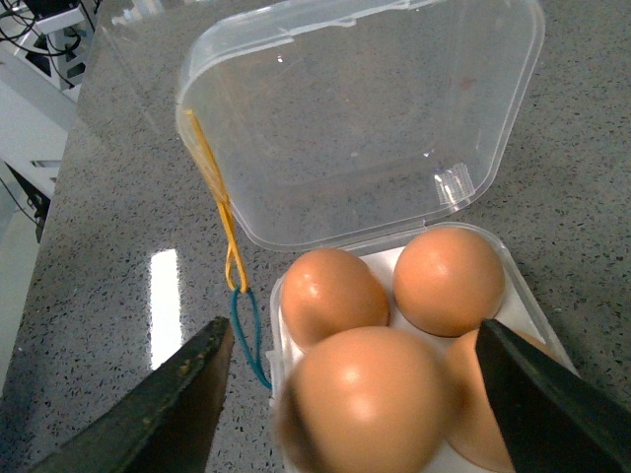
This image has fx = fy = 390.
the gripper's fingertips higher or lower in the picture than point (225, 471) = higher
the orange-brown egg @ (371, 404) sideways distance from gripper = 0.5 centimetres right
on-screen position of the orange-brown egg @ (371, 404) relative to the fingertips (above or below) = below
